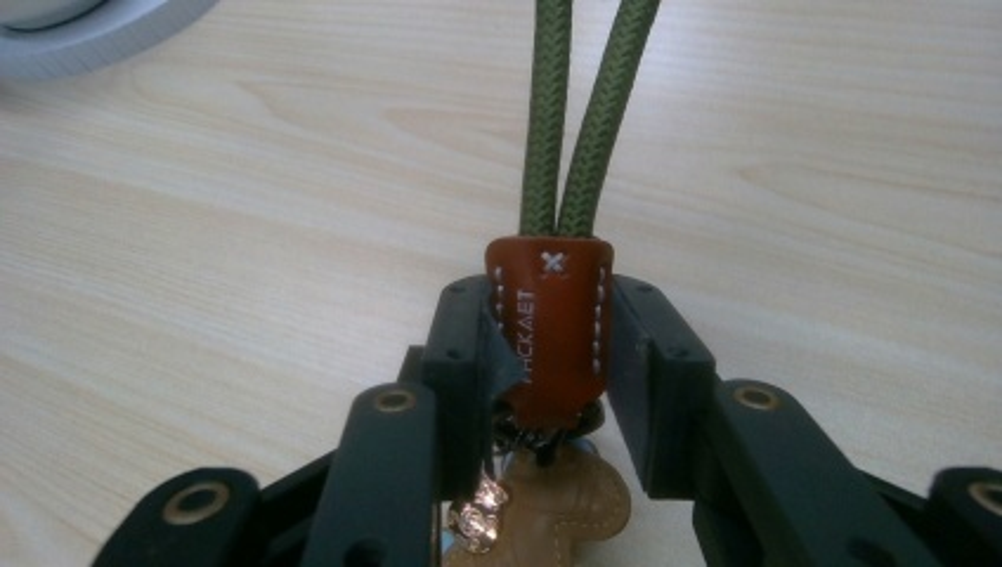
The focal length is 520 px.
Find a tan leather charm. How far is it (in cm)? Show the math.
Pixel: (547, 272)
Edges: (550, 237), (550, 426)
Apparent span = 426 − 237 = 189 px
True span ≈ 3.3 cm
Distance from the camera = focal length × true span / apparent span = 520 × 3.3 / 189 = 9.1 cm
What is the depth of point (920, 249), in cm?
16.5
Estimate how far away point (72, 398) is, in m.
0.18
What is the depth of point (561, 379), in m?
0.09
